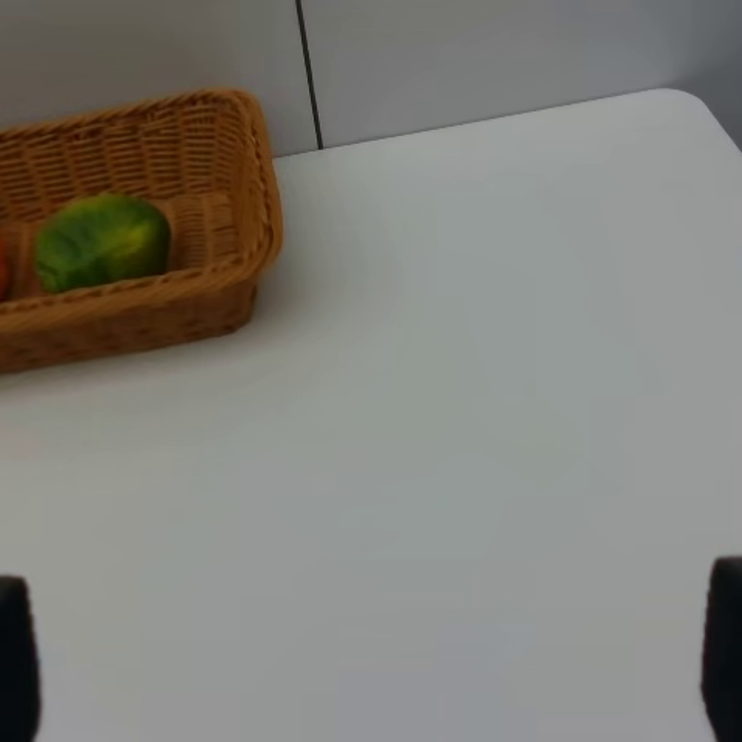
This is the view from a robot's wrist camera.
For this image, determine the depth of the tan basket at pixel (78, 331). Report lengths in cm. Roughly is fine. roughly 52 cm
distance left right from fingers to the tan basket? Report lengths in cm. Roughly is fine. left by 15 cm
